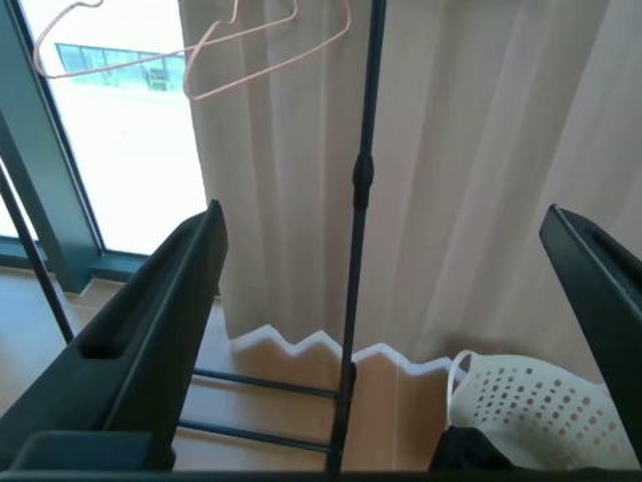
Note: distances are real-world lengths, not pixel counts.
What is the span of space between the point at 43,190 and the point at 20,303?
18.14 inches

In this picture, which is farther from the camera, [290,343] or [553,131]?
[290,343]

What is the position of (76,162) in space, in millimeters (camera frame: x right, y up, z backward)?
(-780, 252, -1451)

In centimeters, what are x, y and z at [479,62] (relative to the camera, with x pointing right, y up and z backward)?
(30.0, 33.6, -79.2)

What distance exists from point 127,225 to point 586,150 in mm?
1438

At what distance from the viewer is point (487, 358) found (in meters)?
1.004

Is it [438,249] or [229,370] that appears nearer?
[438,249]

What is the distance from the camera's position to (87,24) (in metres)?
1.155

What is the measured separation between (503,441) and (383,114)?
3.008 ft

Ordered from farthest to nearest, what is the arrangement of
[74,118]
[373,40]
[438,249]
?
[74,118] → [438,249] → [373,40]

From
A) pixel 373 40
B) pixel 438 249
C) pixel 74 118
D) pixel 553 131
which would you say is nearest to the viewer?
pixel 373 40

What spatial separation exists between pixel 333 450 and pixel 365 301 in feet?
1.334

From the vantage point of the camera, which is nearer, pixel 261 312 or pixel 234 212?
pixel 234 212

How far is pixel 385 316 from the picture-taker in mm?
1335

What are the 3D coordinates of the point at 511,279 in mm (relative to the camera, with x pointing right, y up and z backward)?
(490, -97, -1075)

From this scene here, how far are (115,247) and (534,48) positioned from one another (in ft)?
4.956

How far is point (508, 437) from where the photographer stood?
1141 millimetres

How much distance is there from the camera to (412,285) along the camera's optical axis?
120.2 centimetres

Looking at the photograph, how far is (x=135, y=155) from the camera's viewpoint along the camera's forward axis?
139.1cm

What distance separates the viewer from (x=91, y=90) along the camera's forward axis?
4.182 feet

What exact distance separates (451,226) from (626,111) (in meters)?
0.422

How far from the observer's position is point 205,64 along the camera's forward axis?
902mm

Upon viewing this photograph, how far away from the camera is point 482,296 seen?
3.821 ft
